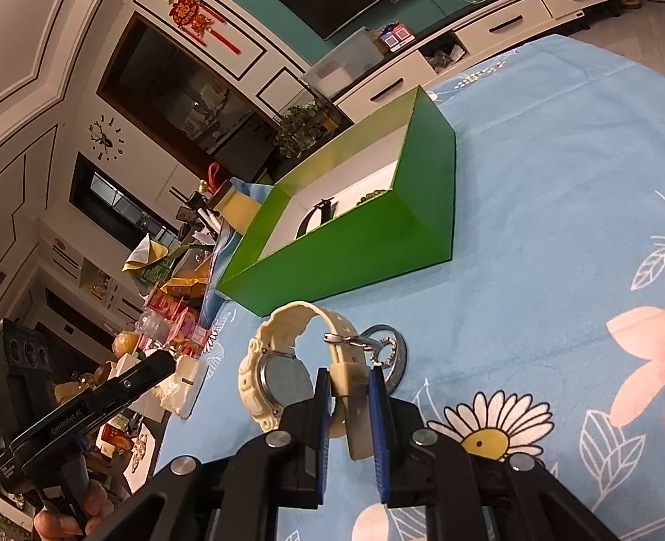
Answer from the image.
[request] depth from camera for the cream watch @ (274, 373)
Options: 3.0cm | 1.4cm | 6.5cm | 14.0cm
[reply] 14.0cm
[request] does the camera sit more than 200cm from the spot at (137, 236)
Options: Yes | No
[reply] Yes
[request] Estimate the distance between the camera and the spot at (307, 522).
Options: 5.2cm | 2.9cm | 16.3cm | 9.2cm
[reply] 16.3cm
[request] Depth of the spot at (126, 194) from the viewer?
Options: 285.9cm | 158.2cm | 516.6cm
[reply] 285.9cm
[request] Order the spot at (517, 93) and the spot at (565, 260) by distance to the camera: which is closest?
Options: the spot at (565, 260) | the spot at (517, 93)
[reply] the spot at (565, 260)
[request] The spot at (440, 217) is how far from the cream watch @ (274, 373)?
Options: 27.3cm | 16.0cm | 9.3cm
[reply] 16.0cm
[request] Looking at this photo, is the spot at (440, 217) or the spot at (517, 372) farther from where the picture was taken?
Options: the spot at (440, 217) | the spot at (517, 372)
[reply] the spot at (440, 217)
